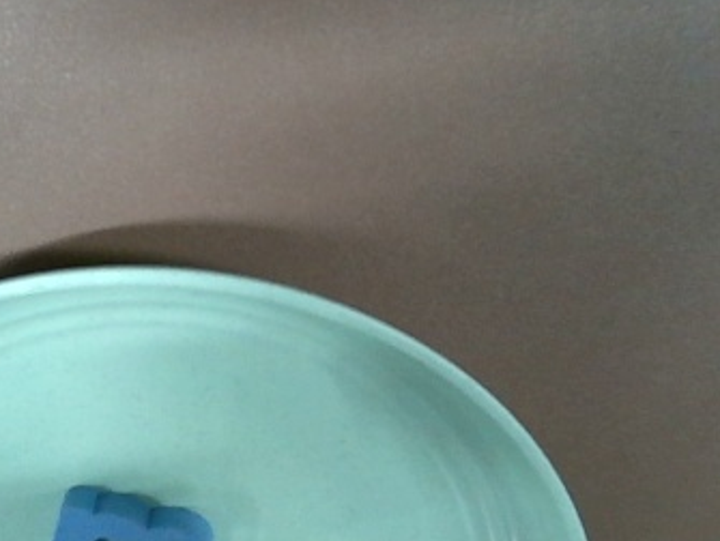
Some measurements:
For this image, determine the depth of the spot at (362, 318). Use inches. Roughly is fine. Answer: 6 inches, roughly.
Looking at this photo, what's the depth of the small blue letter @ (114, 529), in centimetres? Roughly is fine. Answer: It's roughly 18 centimetres from the lens.
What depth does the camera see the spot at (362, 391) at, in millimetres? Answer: The camera is 181 millimetres from the spot at (362, 391).
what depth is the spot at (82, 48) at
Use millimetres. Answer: I'd say 155 millimetres.
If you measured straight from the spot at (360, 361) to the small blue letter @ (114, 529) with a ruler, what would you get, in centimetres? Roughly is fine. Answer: Close to 7 centimetres.
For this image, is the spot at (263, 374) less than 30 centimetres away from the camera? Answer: Yes
